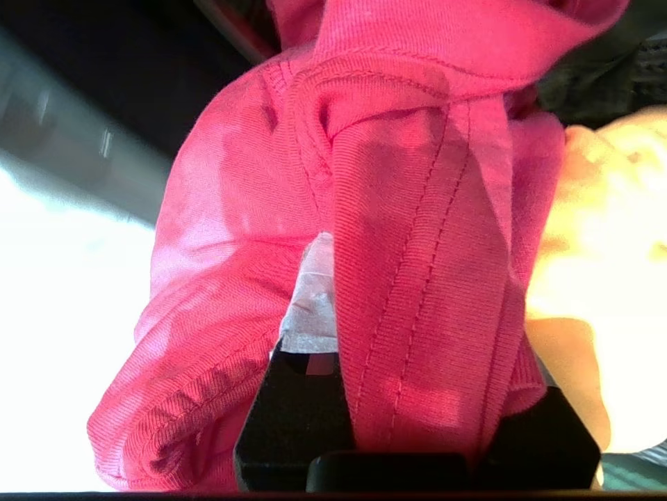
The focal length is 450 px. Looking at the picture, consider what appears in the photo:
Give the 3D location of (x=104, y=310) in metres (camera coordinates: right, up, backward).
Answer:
(-0.349, -0.092, -0.699)

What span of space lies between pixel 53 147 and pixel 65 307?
0.486 meters

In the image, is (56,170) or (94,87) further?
(56,170)

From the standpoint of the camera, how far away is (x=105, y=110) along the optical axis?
23.9cm

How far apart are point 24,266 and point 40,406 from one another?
212 mm

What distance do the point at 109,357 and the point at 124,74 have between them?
1.829 feet

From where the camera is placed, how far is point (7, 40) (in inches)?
7.51

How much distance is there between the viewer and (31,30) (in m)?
0.198

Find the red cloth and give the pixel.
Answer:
[418, 264]

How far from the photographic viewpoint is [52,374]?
683 millimetres

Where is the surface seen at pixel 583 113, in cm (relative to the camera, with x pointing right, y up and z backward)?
(22.4, 12.2, -38.7)

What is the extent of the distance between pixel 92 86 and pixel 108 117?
0.054 ft

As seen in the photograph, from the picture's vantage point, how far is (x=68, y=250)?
2.337ft

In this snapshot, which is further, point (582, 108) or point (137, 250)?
point (137, 250)

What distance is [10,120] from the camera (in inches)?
10.41

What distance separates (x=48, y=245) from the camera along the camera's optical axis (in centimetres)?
71.3

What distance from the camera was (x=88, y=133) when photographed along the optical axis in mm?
295
